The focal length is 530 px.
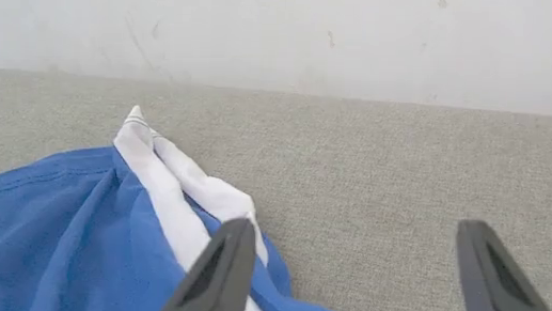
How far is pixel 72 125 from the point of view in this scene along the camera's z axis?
0.478 metres

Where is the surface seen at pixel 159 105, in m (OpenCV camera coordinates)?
(-0.102, -0.045, 0.490)

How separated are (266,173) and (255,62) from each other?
0.313 meters

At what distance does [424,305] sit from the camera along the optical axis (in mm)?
273

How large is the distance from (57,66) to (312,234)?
0.614 m

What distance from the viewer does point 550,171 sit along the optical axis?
34.7 centimetres

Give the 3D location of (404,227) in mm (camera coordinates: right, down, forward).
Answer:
(80, 45, 321)

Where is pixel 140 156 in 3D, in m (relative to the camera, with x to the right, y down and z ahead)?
(-0.089, 0.001, 0.369)

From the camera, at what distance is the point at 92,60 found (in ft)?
2.542

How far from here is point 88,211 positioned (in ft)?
1.113

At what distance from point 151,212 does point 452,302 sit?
0.180 meters

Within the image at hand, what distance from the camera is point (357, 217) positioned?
1.094 ft

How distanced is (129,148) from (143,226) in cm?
7.8

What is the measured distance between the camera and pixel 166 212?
1.053 ft

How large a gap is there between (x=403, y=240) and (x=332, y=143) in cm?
11.9

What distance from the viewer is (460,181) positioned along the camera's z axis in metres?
0.350

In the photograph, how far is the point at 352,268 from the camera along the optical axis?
29.9cm

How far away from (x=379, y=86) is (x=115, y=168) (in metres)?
0.347
